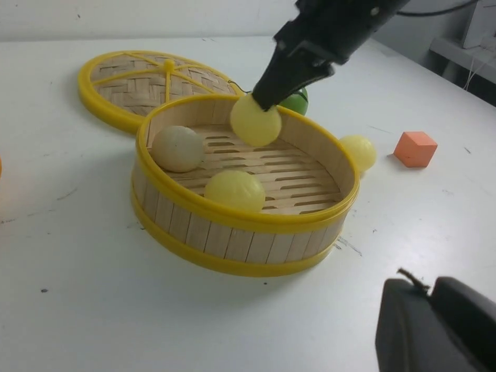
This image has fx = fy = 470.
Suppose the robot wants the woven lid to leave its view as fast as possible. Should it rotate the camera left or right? right
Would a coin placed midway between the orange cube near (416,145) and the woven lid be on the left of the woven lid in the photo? no
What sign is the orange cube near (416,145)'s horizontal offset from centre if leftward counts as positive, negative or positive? negative
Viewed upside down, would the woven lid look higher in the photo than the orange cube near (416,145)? no
